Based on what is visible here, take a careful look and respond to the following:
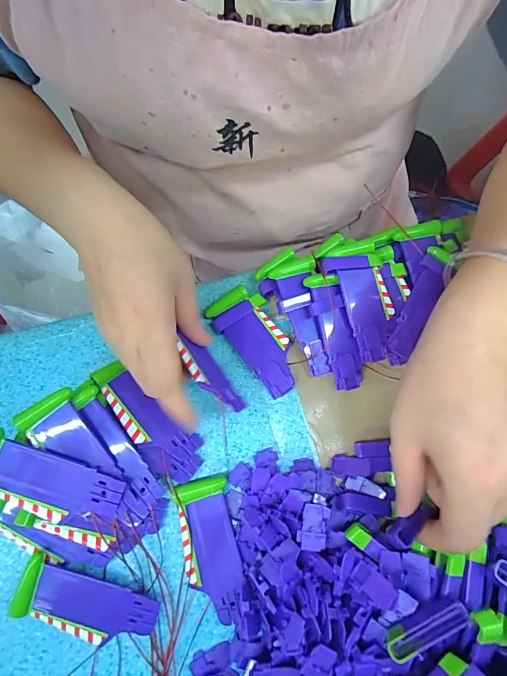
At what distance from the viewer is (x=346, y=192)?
318 mm

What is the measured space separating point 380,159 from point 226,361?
8.70 inches

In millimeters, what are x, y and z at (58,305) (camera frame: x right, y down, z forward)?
(-370, -61, 689)

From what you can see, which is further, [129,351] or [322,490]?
[322,490]

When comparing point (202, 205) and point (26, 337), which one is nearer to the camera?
point (26, 337)

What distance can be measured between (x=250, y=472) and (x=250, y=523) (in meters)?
0.035

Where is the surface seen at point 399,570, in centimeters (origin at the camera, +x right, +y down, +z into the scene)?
(8.8, 14.1, 22.0)

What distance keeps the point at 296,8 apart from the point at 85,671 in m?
0.393

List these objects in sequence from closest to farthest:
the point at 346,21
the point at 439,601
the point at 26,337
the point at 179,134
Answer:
the point at 346,21 → the point at 439,601 → the point at 179,134 → the point at 26,337

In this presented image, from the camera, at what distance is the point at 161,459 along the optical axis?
254 millimetres

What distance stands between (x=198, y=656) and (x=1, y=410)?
0.216 m

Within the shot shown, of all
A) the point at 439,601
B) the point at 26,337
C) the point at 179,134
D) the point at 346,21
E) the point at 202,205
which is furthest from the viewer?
the point at 202,205

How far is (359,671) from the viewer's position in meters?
0.195

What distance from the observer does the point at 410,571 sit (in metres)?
0.217

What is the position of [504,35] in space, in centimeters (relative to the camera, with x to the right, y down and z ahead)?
(17.8, -21.4, 25.8)

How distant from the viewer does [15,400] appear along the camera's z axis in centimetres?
27.2

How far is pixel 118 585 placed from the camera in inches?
9.38

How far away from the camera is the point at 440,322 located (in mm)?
207

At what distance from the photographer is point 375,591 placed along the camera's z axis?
207mm

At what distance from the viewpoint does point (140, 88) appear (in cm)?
20.6

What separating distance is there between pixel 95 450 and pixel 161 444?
4.2 centimetres

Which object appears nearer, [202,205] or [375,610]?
[375,610]

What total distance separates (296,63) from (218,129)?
0.059 metres
